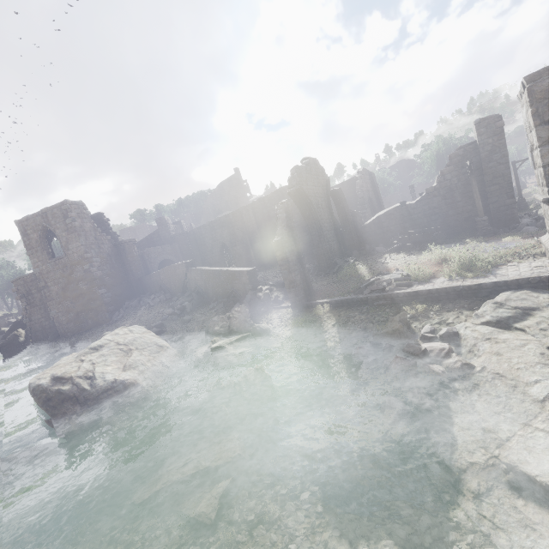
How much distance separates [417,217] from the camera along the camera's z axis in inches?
800

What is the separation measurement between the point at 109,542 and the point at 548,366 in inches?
429

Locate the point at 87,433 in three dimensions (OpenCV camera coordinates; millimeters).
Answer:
(-6797, 5797, 10000)

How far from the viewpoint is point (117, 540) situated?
261 inches

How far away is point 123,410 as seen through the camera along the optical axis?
10.7 meters

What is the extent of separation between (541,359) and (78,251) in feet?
97.4

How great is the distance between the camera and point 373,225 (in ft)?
72.5

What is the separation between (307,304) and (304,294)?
2.49ft

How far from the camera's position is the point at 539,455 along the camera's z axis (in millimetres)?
4637

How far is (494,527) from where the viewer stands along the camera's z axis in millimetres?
4449

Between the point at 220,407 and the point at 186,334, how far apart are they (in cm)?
799

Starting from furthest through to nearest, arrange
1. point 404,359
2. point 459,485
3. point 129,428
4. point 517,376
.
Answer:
point 129,428 → point 404,359 → point 517,376 → point 459,485

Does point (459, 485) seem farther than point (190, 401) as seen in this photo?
No

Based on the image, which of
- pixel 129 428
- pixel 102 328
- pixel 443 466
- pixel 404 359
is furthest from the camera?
pixel 102 328

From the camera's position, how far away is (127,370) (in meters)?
11.6

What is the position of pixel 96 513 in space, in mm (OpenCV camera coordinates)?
(-4922, 6606, 7590)

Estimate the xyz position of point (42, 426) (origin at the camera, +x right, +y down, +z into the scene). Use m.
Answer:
(-11.26, 7.39, 13.32)

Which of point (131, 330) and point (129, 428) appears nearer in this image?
point (129, 428)

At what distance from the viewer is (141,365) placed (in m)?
12.4

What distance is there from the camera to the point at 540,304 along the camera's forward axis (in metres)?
7.73

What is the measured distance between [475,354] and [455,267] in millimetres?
5222

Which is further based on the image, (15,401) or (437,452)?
(15,401)

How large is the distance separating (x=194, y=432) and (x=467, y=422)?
8.06 metres
